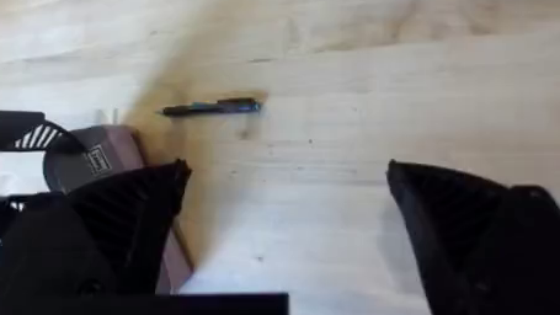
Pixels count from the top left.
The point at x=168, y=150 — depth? The depth is 535 mm.
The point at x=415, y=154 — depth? The depth is 398 mm.
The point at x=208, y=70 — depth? The depth is 525 mm.
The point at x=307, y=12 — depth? The depth is 476 mm.
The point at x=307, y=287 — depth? The depth is 428 mm.
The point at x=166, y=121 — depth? The depth is 544 mm.
